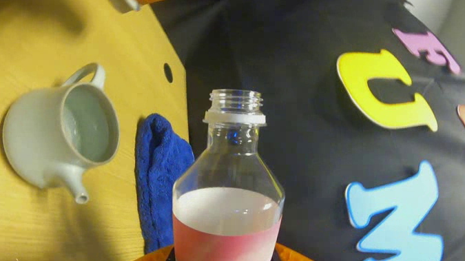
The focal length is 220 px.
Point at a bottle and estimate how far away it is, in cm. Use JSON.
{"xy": [227, 190], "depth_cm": 8.9}
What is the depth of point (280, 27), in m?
0.655
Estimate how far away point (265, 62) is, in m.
0.602
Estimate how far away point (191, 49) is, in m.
0.722
